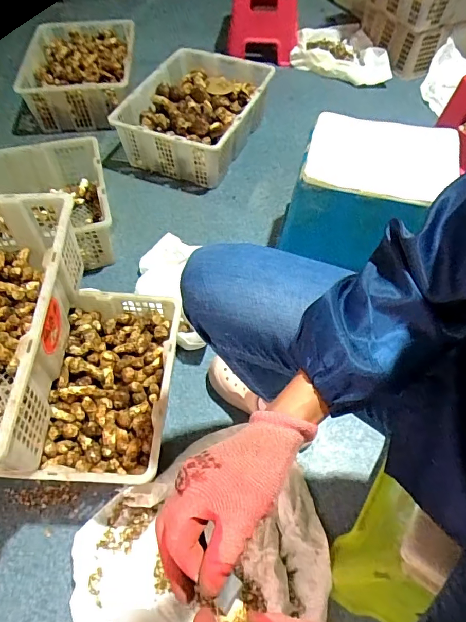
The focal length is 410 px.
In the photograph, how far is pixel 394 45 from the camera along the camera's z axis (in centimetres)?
145.3

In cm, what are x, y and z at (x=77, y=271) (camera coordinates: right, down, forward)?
(-30.8, -7.8, 81.3)

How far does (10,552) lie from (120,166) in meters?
1.02

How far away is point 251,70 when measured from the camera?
141.2 centimetres

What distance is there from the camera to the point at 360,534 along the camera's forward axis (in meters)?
0.65

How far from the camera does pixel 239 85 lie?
1262 mm

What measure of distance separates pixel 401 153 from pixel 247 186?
454mm

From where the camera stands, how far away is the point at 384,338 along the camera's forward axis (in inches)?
13.65

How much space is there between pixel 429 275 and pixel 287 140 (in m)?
1.11

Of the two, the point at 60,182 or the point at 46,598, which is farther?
the point at 60,182

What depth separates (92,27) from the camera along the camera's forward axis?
1433 mm

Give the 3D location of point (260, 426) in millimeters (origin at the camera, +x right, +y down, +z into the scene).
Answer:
(22, 94, 335)

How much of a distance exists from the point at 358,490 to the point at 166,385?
408mm

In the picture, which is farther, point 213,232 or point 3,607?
point 213,232

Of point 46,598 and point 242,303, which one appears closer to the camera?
point 242,303

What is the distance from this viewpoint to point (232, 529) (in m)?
0.30

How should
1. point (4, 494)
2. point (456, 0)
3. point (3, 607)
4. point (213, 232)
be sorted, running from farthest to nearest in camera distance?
point (456, 0)
point (213, 232)
point (4, 494)
point (3, 607)

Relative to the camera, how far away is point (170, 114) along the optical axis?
125.8 cm

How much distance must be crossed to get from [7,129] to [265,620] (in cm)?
150.3

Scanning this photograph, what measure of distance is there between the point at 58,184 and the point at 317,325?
1.03 metres

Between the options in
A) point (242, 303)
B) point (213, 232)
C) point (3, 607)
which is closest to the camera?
point (242, 303)

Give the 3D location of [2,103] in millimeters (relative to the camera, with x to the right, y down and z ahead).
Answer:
(-764, -686, 1362)

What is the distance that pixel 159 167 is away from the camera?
1.24m
